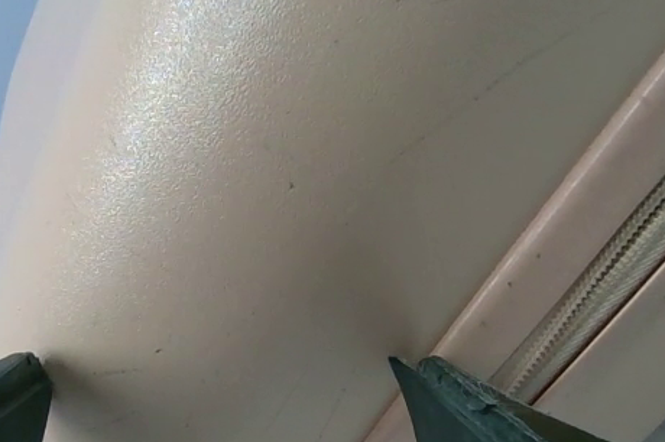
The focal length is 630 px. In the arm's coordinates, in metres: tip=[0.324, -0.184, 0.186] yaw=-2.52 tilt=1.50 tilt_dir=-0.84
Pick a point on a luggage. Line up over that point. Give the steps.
Luggage: pixel (291, 159)
Spot straight below the gripper: (228, 367)
Gap right in the image: about 0.050 m
Gap up in the image: about 0.018 m
Image right, in the arm's axes = (cos(yaw), sin(yaw)) = (cos(-2.52), sin(-2.52)) = (-0.813, -0.582)
Image up, in the arm's axes = (-sin(yaw), cos(yaw)) = (0.582, -0.813)
Move = gap right * image right + gap up * image up = 0.050 * (-0.813, -0.582) + 0.018 * (0.582, -0.813) = (-0.030, -0.044) m
New position = tip + move = (0.324, -0.184) + (-0.030, -0.044) = (0.294, -0.228) m
Length of the move = sqrt((-0.030)^2 + (-0.044)^2) = 0.053 m
Lined up before moving (within 0.02 m)? 0.053 >= 0.02, so no
